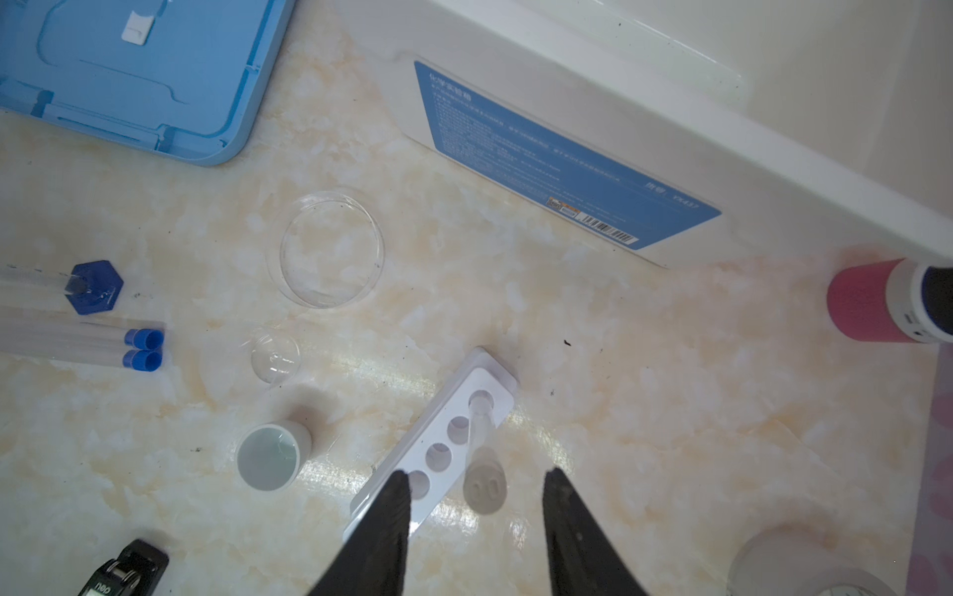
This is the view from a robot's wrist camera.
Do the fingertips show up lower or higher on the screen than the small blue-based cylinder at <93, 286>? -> lower
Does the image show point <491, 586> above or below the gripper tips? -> below
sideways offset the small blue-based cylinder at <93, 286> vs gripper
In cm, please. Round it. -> 30 centimetres to the left
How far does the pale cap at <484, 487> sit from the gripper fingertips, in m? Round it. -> 0.02 metres
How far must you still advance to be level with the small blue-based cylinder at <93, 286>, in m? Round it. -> 0.19 metres
